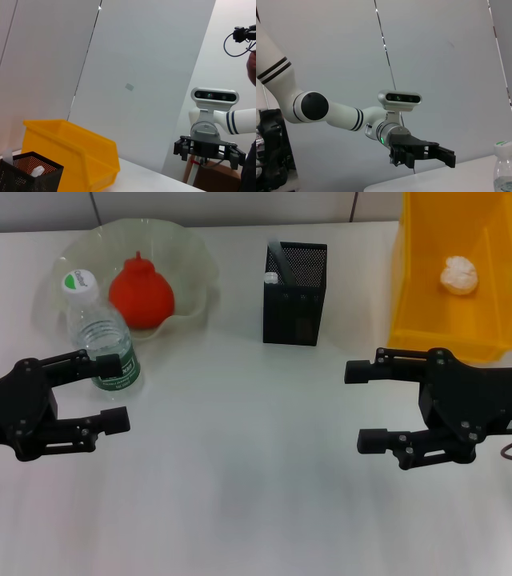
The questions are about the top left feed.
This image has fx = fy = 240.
farther from camera (the trash can located at (80, 160) vs the pen holder located at (28, 175)): The trash can.
3D dist the point at (229, 71) to the trash can located at (80, 160): 2.433 meters.
far object the point at (170, 136) vs the point at (215, 13): The point at (215, 13).
which farther the point at (104, 42) or the point at (45, 138): The point at (104, 42).
the point at (232, 70) depth (from camera): 2.590 meters.
farther one between the point at (229, 71) and the point at (106, 91): The point at (229, 71).
straight-line distance the pen holder located at (28, 175) to the point at (215, 13): 2.677 meters.
